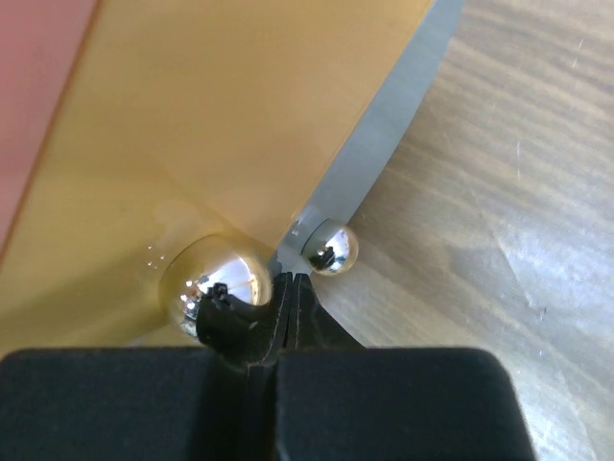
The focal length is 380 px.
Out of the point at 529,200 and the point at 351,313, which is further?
the point at 351,313

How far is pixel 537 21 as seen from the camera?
17.1 cm

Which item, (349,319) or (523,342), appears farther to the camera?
(349,319)

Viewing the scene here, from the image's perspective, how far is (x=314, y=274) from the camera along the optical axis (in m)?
0.220

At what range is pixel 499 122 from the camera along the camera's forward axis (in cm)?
17.9

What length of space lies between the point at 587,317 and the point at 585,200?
2.13 inches

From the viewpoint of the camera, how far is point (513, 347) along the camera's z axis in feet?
0.605

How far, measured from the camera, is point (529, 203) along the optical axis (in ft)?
0.583

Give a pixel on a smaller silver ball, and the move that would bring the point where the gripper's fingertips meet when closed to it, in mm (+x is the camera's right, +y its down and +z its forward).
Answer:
(328,246), offset (14, -14, 12)

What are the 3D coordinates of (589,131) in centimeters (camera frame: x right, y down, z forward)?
(12.5, -4.5, 16.7)

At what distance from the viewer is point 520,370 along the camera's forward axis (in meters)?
0.184

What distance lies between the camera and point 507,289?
0.184 m

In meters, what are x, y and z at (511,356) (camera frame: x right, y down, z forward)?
(0.100, 0.062, 0.185)

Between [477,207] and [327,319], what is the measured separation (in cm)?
12.4

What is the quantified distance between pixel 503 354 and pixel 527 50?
14.6 cm

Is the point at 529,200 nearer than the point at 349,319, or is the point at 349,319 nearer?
the point at 529,200

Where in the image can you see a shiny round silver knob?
(216, 279)

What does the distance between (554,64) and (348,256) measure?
0.422ft

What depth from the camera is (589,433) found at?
0.575 feet
